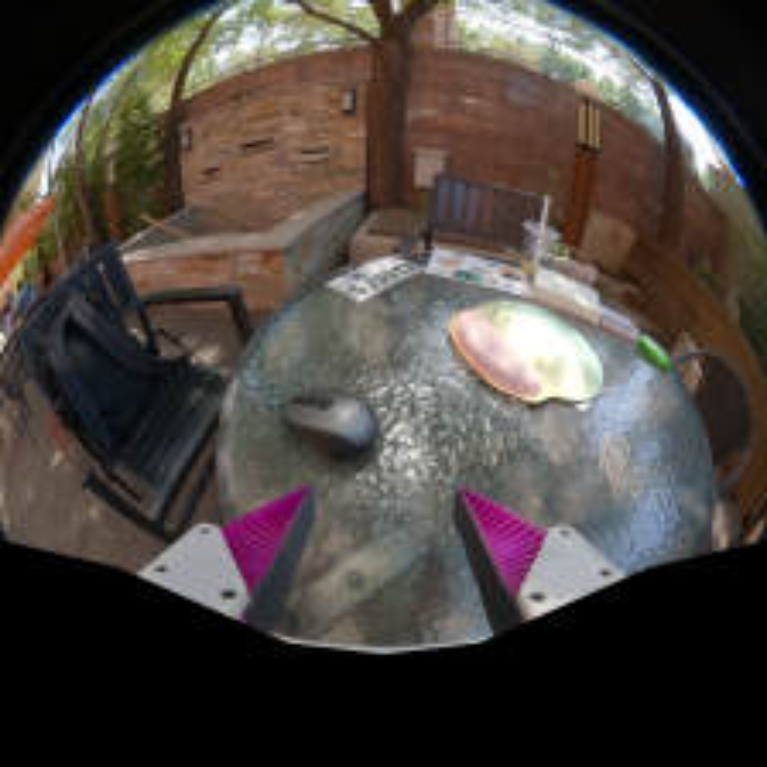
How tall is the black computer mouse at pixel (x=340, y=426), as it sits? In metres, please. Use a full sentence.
In this pose, the height of the black computer mouse at pixel (x=340, y=426) is 0.04 m.
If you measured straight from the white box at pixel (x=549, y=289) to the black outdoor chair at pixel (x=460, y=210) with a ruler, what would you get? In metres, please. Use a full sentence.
In the real scene, the white box at pixel (x=549, y=289) and the black outdoor chair at pixel (x=460, y=210) are separated by 0.81 m, point to point.
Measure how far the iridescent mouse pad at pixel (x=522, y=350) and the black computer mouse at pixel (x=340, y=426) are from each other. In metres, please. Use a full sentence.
The distance from the iridescent mouse pad at pixel (x=522, y=350) to the black computer mouse at pixel (x=340, y=426) is 0.27 m.
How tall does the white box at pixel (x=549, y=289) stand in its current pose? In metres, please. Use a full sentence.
In this pose, the height of the white box at pixel (x=549, y=289) is 0.02 m.
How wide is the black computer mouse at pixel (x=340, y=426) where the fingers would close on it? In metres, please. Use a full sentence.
Measured across, the black computer mouse at pixel (x=340, y=426) comes to 0.05 m.
